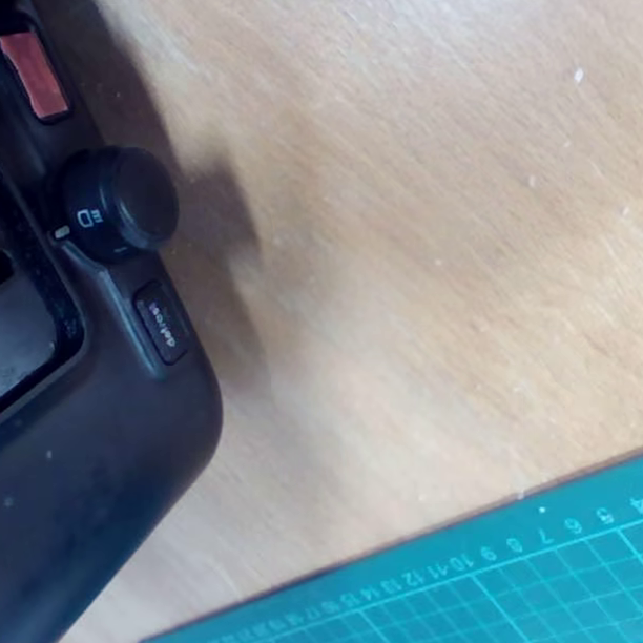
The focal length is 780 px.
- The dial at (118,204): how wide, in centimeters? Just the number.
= 3.9
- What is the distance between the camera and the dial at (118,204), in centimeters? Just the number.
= 26.2
